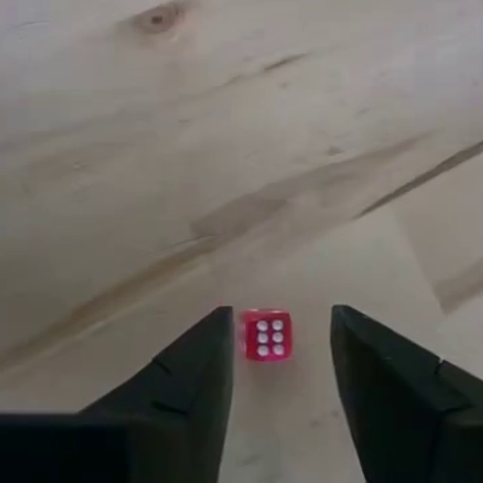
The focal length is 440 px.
From where the picture was taken, the tiny red die @ (x=267, y=326) is about 5 in away.
